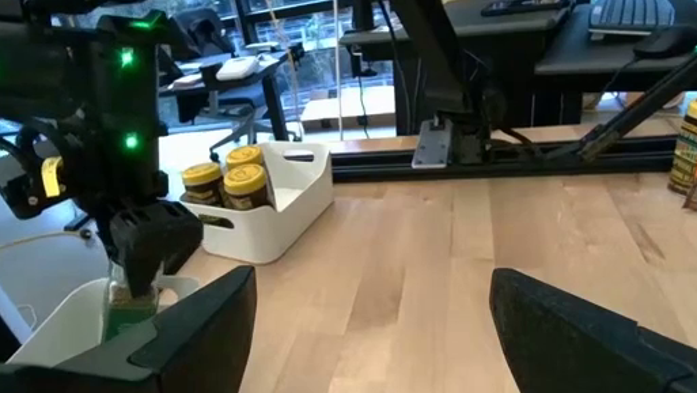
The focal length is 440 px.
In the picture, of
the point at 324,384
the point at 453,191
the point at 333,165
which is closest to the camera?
the point at 324,384

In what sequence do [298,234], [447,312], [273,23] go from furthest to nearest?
[273,23] > [298,234] > [447,312]

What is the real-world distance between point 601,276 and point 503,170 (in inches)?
8.88

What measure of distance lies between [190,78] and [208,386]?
7.050 feet

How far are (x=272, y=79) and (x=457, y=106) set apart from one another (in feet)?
5.841

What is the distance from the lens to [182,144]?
3347mm

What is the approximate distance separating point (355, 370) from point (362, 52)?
82.0cm

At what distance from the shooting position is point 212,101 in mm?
2942

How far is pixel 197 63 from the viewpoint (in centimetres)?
210.8

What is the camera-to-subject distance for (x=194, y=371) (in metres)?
0.068

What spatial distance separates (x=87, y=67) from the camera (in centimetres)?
28.7

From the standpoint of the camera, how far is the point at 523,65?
2.888ft

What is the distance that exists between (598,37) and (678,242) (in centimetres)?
61.7

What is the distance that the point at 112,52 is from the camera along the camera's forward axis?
0.285m

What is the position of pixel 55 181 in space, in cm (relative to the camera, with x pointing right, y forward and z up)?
(-19.4, 27.7, 1.0)

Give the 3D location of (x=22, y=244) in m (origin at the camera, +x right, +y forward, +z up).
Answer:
(-1.976, 2.518, -0.287)

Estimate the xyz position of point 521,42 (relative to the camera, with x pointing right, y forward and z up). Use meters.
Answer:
(0.325, 0.861, 0.291)

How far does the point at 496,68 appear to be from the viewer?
903 millimetres

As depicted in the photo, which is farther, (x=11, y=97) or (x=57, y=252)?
(x=57, y=252)

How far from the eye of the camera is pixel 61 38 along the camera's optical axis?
273mm

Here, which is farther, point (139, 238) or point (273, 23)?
point (273, 23)

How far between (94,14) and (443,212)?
433 millimetres
